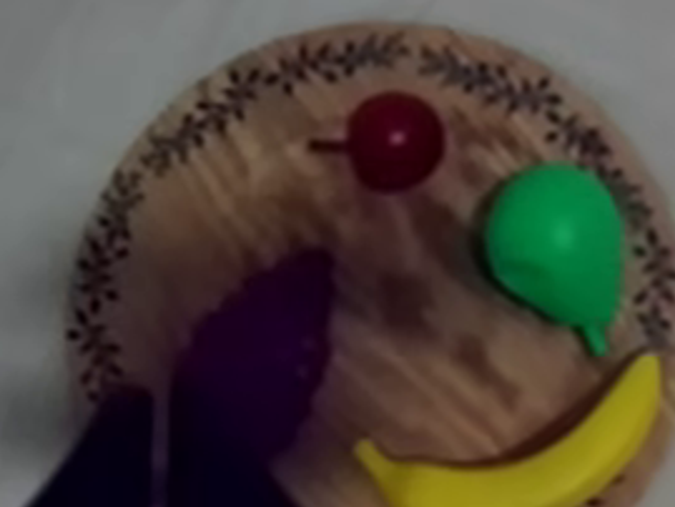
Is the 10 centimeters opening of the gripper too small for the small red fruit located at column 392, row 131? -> nope
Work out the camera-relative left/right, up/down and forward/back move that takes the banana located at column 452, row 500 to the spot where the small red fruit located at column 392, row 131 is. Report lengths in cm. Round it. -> left: 2 centimeters / up: 16 centimeters / forward: 4 centimeters
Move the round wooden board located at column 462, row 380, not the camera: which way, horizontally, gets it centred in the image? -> left
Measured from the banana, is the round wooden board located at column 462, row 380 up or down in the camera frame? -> up
